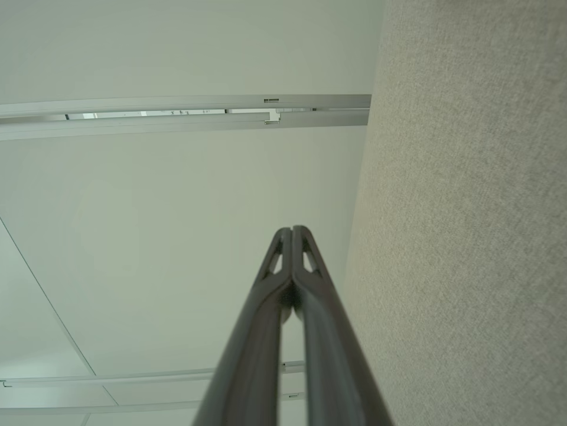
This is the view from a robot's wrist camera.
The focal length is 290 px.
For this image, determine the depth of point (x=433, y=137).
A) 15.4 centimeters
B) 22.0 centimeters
B
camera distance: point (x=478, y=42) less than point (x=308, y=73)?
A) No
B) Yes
B
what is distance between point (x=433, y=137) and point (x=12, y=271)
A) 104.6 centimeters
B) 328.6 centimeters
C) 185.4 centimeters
A
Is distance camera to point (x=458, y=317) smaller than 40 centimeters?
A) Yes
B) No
A
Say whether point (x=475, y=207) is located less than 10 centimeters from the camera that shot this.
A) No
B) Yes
A
